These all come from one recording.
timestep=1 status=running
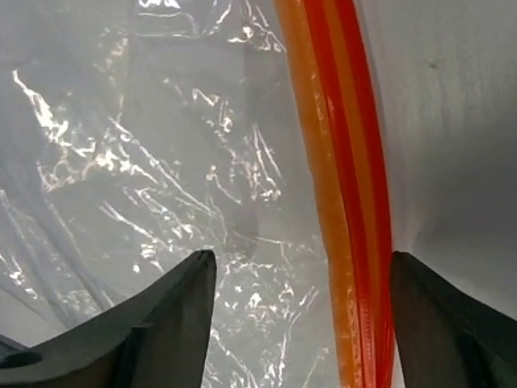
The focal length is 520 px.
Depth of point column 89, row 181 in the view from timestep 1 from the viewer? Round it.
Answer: 11 inches.
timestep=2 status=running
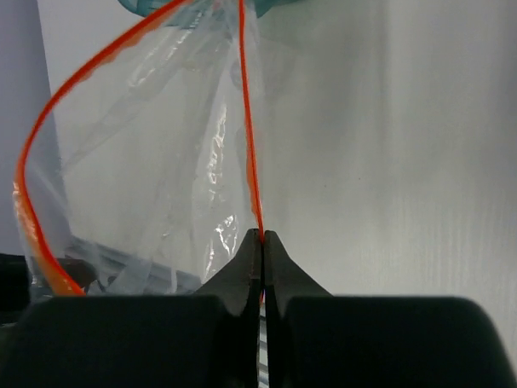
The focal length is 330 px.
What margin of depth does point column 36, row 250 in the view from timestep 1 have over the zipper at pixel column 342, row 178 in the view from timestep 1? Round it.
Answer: 8 inches.
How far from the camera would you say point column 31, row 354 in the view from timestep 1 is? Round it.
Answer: 3 inches.
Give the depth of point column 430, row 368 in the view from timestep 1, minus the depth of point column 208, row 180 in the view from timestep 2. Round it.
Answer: -11 inches.
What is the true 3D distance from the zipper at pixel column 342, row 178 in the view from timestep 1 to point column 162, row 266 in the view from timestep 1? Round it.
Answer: 5 inches.
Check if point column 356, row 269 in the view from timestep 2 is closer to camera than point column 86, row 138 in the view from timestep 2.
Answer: Yes.
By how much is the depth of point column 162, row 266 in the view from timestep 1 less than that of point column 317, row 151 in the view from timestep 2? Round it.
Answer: 2 inches.
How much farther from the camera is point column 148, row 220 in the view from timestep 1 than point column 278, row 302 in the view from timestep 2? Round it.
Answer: 7 inches.
